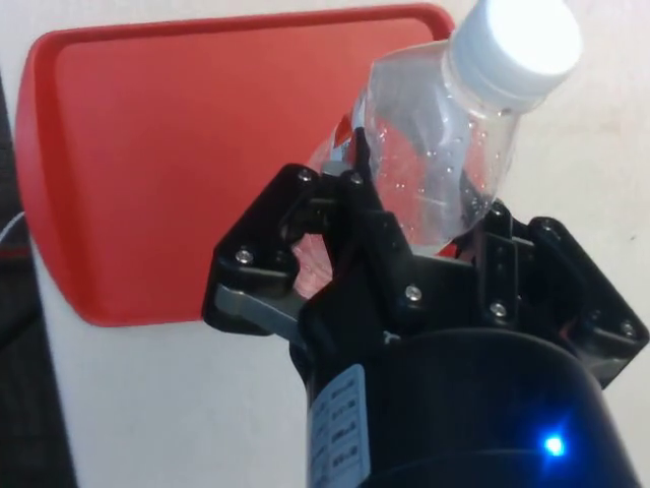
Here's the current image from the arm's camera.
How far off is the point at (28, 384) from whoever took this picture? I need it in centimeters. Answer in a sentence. From the lens, the point at (28, 384) is about 146.3 cm away.
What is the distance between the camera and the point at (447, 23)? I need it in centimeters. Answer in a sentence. Seen from the camera, the point at (447, 23) lies at a depth of 52.1 cm.
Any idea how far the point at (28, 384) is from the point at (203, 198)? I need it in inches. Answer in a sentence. The distance separating the point at (28, 384) and the point at (203, 198) is roughly 44.6 in.
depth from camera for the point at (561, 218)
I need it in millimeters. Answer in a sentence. The estimated depth of the point at (561, 218) from the camera is 578 mm.
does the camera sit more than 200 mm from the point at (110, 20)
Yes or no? Yes
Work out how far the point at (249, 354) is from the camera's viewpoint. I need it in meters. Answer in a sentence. The camera sees the point at (249, 354) at a depth of 0.602 m.
